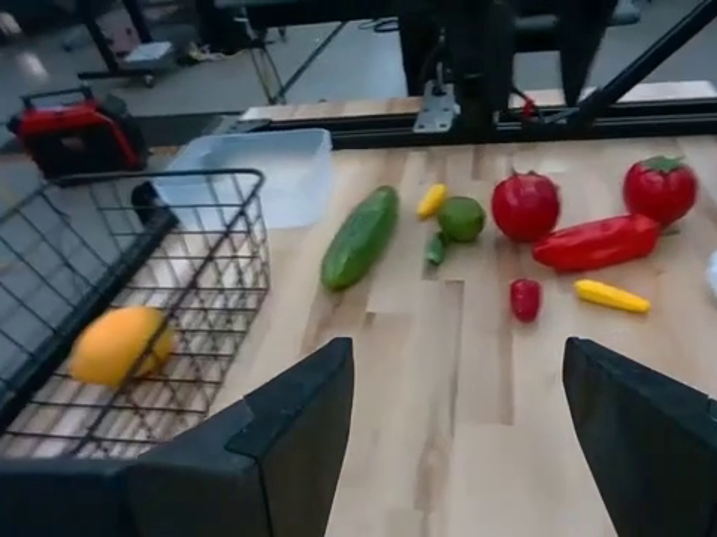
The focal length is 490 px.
What's the grasp width for the green cucumber @ <360, 240>?

4.8 cm

Find the true width of the green lime-like fruit.

4.7 cm

Q: distance between the green lime-like fruit @ <460, 214> and the green cucumber @ <360, 240>?

10.5 cm

